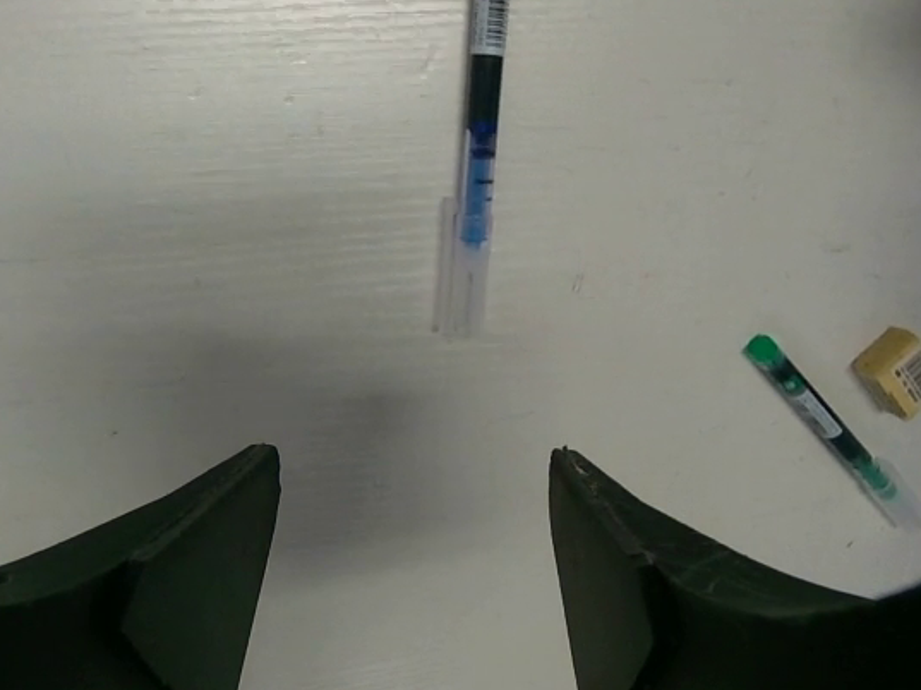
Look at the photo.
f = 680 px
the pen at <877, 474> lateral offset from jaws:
right by 7.7 inches
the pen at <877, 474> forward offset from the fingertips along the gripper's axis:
2.8 inches
